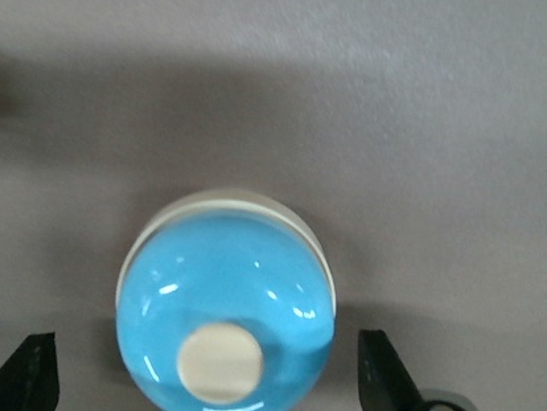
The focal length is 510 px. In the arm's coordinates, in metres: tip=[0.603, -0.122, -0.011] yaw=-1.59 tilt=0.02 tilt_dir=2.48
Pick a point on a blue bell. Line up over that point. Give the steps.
Blue bell: at (223, 324)
Where the gripper would land: (207, 341)
Offset right in the image ≈ 0.007 m
Offset up in the image ≈ 0.026 m
Image right, in the arm's axes = (cos(yaw), sin(yaw)) = (cos(-1.59), sin(-1.59)) = (-0.019, -1.000)
Image up, in the arm's axes = (-sin(yaw), cos(yaw)) = (1.000, -0.019)
Move = offset right × image right + offset up × image up = 0.007 × (-0.019, -1.000) + 0.026 × (1.000, -0.019) = (0.026, -0.007) m
Target = tip + move = (0.603, -0.122) + (0.026, -0.007) = (0.629, -0.129) m
Length of the move = √(0.026² + (-0.007)²) = 0.027 m
Already lined up (within 0.02 m)? 0.027 ≥ 0.02, so no
